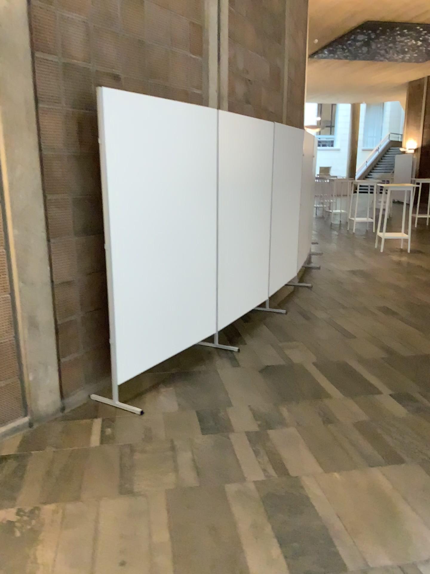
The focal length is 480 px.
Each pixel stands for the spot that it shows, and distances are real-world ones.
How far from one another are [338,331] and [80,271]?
2.51 m

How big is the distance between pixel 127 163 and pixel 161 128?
42cm

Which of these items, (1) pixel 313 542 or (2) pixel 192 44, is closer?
(1) pixel 313 542

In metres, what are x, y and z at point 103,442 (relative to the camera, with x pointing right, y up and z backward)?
(-0.64, -0.88, -2.70)

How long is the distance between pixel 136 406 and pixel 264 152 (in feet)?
9.21

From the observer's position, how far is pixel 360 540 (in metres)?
1.97

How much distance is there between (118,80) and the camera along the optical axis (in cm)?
309

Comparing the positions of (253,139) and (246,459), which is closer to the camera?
(246,459)

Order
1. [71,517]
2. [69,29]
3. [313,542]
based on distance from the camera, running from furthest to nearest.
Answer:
[69,29]
[71,517]
[313,542]

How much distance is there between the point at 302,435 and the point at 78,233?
1.82m

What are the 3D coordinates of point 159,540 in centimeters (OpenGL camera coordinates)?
(-23, -105, -197)

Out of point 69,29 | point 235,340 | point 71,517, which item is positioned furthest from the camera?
point 235,340

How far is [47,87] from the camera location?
2646 millimetres

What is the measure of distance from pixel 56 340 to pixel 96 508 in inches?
43.3

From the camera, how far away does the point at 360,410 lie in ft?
9.96

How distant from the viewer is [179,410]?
120 inches

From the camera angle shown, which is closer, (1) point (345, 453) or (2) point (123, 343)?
(1) point (345, 453)

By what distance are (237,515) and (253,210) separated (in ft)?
9.84

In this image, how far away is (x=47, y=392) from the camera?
9.53ft

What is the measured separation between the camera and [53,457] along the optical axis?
2553mm

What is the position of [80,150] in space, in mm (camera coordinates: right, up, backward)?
(-830, 827, -2930)

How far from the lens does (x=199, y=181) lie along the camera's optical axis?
361cm

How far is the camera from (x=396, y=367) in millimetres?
3686
